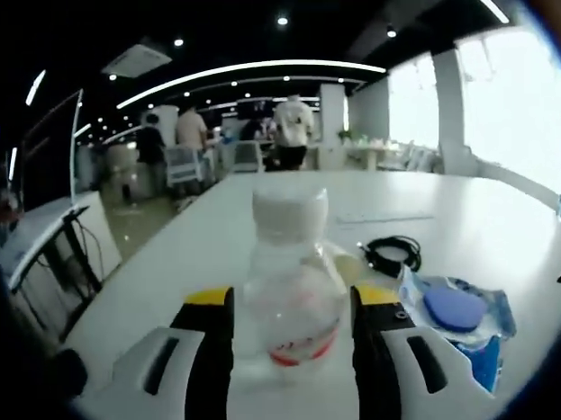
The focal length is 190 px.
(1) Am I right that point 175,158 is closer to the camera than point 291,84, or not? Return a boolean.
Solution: True
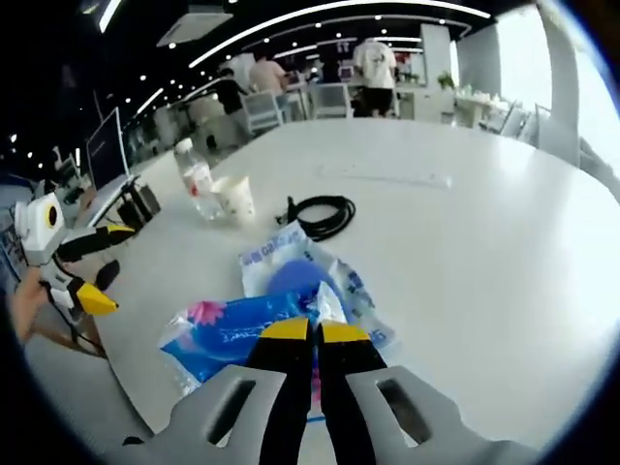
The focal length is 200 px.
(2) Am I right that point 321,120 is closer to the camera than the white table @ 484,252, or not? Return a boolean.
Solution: False
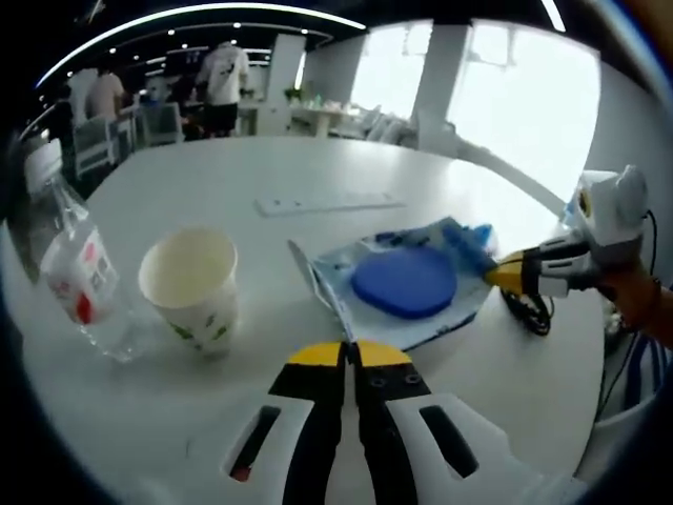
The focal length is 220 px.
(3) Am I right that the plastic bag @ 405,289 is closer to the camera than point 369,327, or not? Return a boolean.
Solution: False
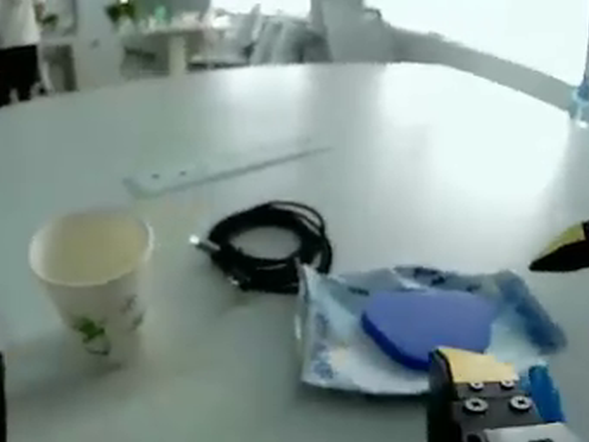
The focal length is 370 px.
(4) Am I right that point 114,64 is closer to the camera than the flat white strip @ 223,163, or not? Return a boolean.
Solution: False
